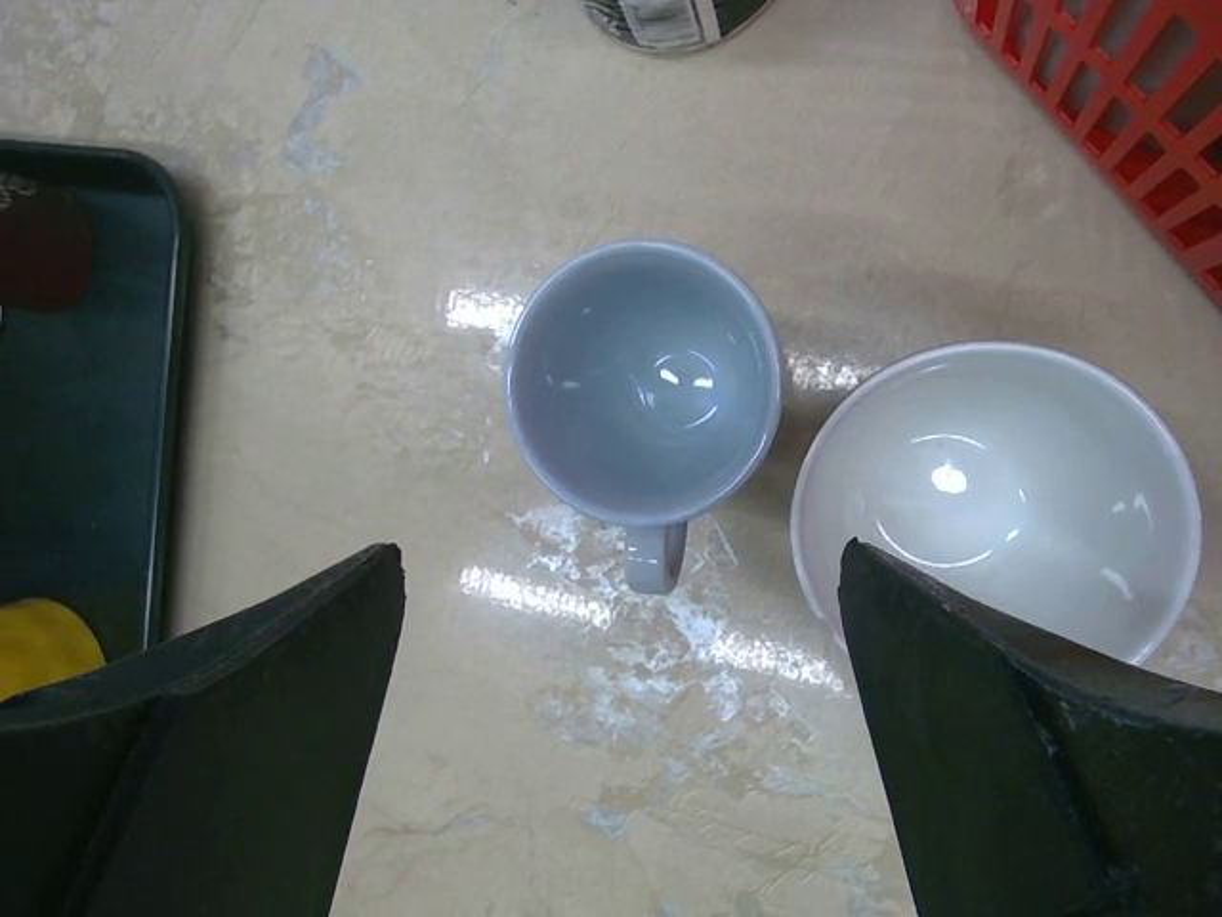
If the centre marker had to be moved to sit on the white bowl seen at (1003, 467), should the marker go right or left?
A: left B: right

B: right

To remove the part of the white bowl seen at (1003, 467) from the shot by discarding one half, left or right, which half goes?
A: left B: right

B: right

